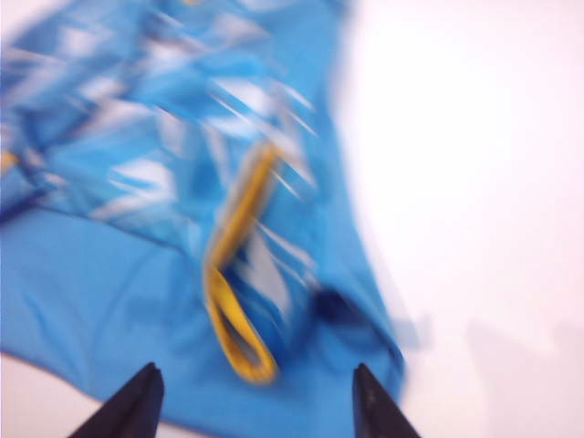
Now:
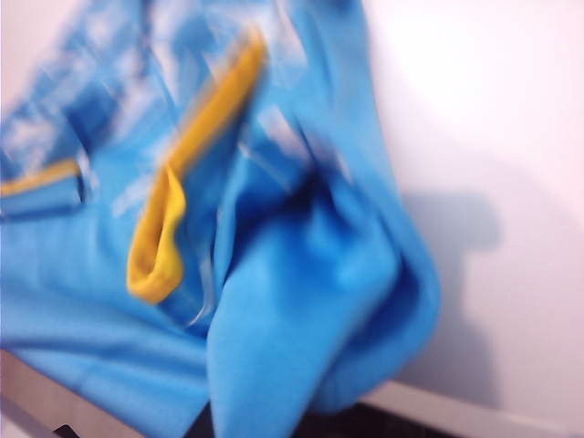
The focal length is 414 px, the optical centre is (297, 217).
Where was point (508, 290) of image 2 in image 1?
out of view
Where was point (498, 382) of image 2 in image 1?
out of view
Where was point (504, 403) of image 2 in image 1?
out of view
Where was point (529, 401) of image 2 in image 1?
out of view
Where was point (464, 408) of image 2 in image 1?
out of view
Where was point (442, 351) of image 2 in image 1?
out of view
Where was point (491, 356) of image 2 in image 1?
out of view
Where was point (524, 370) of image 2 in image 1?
out of view
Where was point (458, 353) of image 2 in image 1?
out of view
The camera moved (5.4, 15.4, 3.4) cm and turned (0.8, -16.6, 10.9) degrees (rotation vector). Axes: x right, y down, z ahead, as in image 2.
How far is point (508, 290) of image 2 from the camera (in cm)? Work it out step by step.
Same point in image 1: out of view, so can't triangulate
Depth by eye ≈ 16.9 cm
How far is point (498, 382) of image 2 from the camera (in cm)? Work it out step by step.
Same point in image 1: out of view, so can't triangulate
Depth by eye ≈ 16.8 cm
